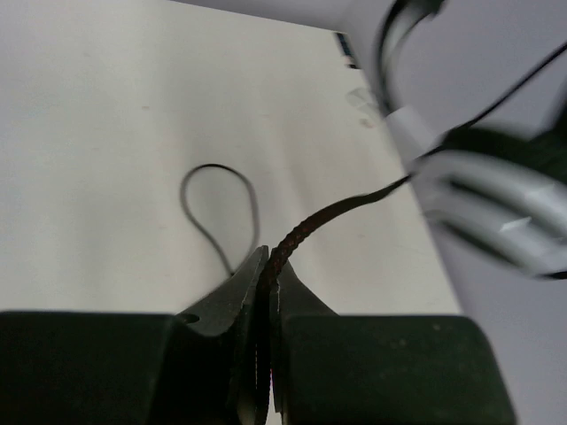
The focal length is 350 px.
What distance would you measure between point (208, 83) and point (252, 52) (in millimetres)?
134

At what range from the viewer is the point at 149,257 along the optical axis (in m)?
0.447

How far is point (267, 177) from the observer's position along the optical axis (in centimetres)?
56.9

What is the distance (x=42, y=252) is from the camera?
40.1cm

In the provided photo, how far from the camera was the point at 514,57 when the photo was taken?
51.1 centimetres

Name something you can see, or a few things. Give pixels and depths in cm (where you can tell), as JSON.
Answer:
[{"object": "thin black cord", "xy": [330, 215]}, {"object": "headphones", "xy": [496, 195], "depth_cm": 16.4}]

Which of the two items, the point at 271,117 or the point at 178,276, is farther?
the point at 271,117

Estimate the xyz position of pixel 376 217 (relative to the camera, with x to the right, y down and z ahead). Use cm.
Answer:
(16.8, -0.1, 63.0)

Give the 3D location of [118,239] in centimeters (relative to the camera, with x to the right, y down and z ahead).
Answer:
(-21.1, 2.8, 44.0)

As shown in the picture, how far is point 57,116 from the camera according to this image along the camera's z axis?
1.543 ft

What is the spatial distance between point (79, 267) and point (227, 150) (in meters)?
0.271

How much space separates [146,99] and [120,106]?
0.042 meters

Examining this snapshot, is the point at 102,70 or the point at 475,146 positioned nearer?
the point at 475,146

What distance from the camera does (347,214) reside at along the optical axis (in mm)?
606

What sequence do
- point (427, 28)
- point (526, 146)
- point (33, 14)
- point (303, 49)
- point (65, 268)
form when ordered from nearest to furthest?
point (526, 146) → point (65, 268) → point (33, 14) → point (427, 28) → point (303, 49)

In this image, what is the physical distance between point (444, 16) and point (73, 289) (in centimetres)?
71.1

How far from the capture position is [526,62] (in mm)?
498

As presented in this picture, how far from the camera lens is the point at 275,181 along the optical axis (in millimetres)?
572
